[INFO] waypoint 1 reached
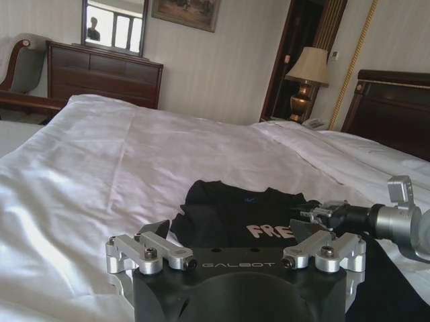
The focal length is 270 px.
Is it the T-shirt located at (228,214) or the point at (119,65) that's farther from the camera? The point at (119,65), by depth.
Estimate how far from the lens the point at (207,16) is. 11.0 feet.
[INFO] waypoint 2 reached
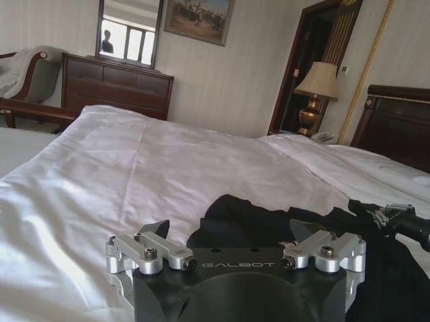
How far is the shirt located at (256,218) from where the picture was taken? Its depth is about 2.3 feet.
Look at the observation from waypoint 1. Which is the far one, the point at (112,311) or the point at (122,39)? It would be the point at (122,39).
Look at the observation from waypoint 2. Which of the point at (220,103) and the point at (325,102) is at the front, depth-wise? Going with the point at (325,102).
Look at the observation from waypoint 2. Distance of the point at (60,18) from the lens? About 9.8 feet from the camera.
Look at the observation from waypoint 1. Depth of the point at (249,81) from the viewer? Roughly 12.4 feet.
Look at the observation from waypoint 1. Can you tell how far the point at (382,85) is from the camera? About 6.7 feet.
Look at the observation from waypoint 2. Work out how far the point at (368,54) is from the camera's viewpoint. 7.7 feet from the camera.
